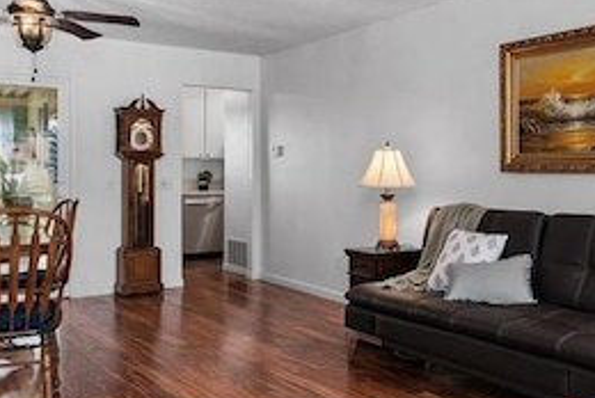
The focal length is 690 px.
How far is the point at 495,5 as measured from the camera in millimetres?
4769

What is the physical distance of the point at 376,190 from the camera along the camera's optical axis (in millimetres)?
6122

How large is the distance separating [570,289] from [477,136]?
162 cm

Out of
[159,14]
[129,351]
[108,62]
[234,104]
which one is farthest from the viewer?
[234,104]

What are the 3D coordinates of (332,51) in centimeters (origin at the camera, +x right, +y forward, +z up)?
(37, 665, 142)

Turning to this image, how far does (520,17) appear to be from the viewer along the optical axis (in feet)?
15.0

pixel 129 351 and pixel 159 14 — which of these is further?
pixel 159 14

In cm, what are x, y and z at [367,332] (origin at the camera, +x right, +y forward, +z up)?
(46, 436, -84)

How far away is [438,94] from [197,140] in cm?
495

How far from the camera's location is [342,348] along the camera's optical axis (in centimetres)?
474

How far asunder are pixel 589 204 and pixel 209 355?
2.61 meters

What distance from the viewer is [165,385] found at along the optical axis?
13.2ft

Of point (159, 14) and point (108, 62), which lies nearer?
point (159, 14)

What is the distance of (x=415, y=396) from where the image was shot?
12.2ft

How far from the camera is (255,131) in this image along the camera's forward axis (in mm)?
7870

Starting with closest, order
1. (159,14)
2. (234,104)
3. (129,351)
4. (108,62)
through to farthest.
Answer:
(129,351) → (159,14) → (108,62) → (234,104)

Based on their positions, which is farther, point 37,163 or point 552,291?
point 37,163

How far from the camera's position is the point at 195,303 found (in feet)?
21.3

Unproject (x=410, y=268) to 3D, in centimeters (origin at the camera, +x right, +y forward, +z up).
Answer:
(86, 513, -52)

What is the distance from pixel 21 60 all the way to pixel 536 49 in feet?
15.4

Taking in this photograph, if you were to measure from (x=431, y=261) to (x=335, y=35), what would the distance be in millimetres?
2811

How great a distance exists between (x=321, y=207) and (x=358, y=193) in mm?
614

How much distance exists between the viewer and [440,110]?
5331 mm
